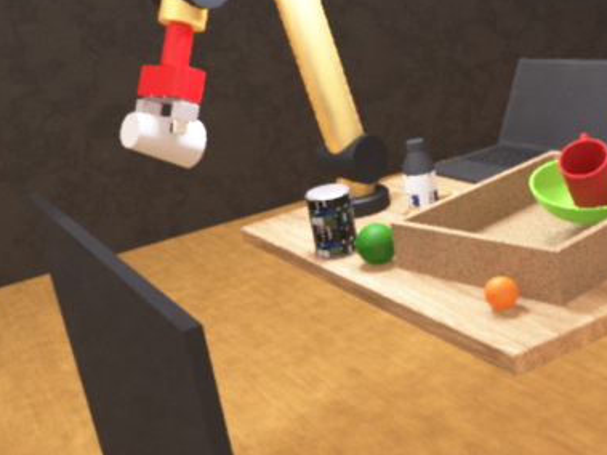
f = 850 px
Operator: please estimate depth for the surface at (239, 394)
a: 2.50 m
b: 1.20 m
c: 1.73 m
d: 3.60 m
Robot: a
Operator: In the actual world, the ball near (500, 293) is how far from the mug near (593, 185)?
a: 0.26 m
b: 0.13 m
c: 0.96 m
d: 0.50 m
Robot: a
Operator: Ranking the can near (332, 221) and the ball near (500, 293) by distance from the camera, which comes out farther?
a: the can
b: the ball
Robot: a
Operator: I'd like the distance from the camera to the mug near (593, 185).
a: 0.62 m
b: 0.16 m
c: 1.22 m
d: 0.31 m
Robot: c
Operator: Quick one: depth of the surface at (567, 106)?
a: 1.73 m
b: 0.88 m
c: 0.44 m
Robot: a
